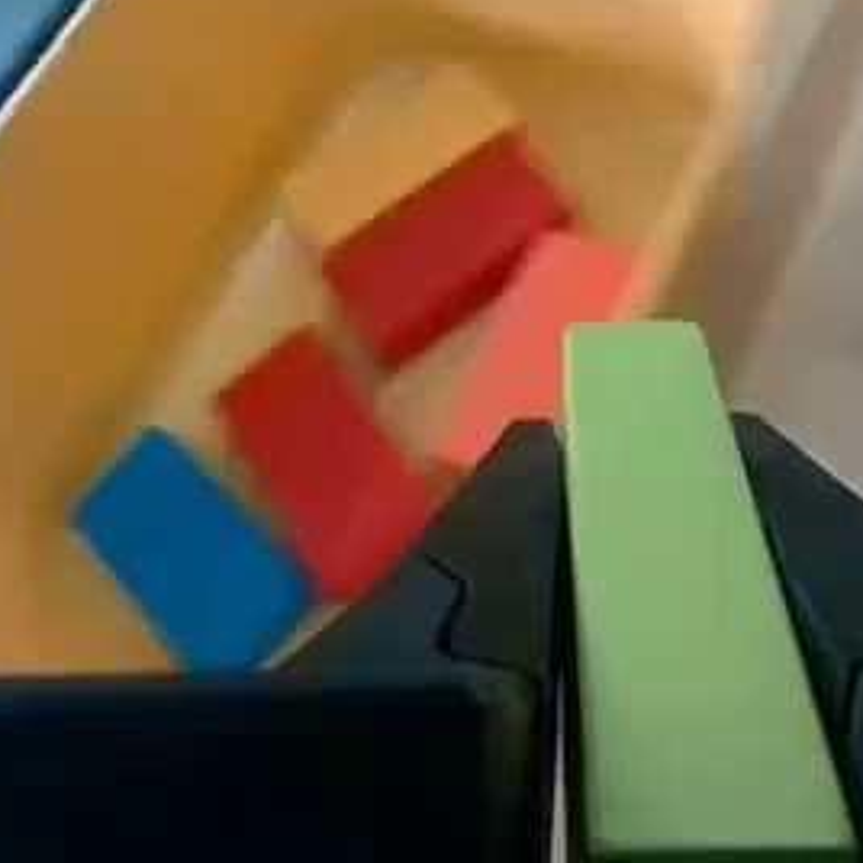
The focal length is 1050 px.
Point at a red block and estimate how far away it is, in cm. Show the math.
Pixel: (352, 503)
Opposite edges: (272, 502), (379, 425)
Size in the image = √((379 - 272)² + (502 - 425)²) = 132 px
Actual size ≈ 2.9 cm
Depth = focal length · actual size / size in the image = 1050 · 2.9 / 132 = 23.1 cm
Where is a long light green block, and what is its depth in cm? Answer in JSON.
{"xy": [710, 771], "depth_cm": 6.2}
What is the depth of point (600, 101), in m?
0.270
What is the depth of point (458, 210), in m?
0.253
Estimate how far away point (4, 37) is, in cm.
177.0
